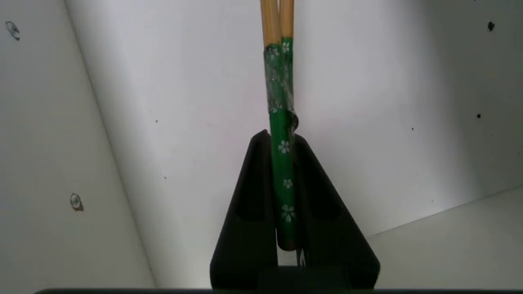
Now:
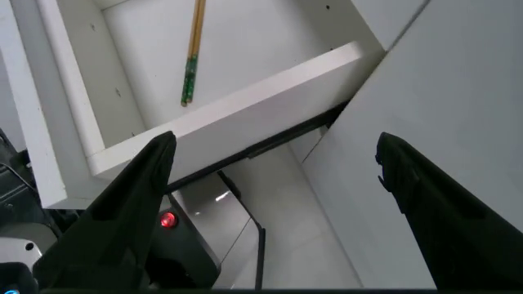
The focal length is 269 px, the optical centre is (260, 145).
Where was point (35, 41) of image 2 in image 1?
out of view
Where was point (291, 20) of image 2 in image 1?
[417, 59]
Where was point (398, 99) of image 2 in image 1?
out of view
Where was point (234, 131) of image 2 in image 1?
out of view
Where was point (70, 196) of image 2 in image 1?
out of view
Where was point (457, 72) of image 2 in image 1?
out of view
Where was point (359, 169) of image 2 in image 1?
out of view
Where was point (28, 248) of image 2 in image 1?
out of view
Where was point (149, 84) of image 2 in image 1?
[128, 143]
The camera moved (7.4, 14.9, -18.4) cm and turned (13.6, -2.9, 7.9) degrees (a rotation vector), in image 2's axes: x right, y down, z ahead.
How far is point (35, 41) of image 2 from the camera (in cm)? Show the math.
Match in image 1: out of view, so can't triangulate
Depth ≈ 22.6 cm
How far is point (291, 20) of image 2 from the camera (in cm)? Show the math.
Match in image 1: (417, 59)
Lens distortion: small
Corrected for the turn = (417, 59) rotated by (-13.6, 2.9, -7.9) degrees = (418, 103)
Parallax in x = 418 - 291 = 127 px
Pixels from centre = 418 - 260 = 158 px
Depth = (focal length × move right - pixels from centre × move ahead) / parallax = (269 × 7.4 - 158 × (-18.4)) / 127 = (1990.6 - (-2907.2)) / 127 = 4897.8 / 127 = 38.6 cm
